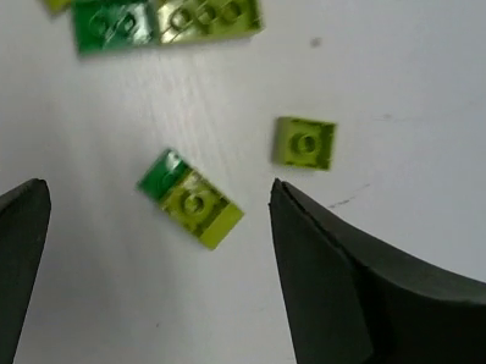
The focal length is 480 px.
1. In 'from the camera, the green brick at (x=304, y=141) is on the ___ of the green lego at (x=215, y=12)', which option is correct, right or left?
right
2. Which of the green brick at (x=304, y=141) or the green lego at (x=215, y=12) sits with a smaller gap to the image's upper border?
the green lego
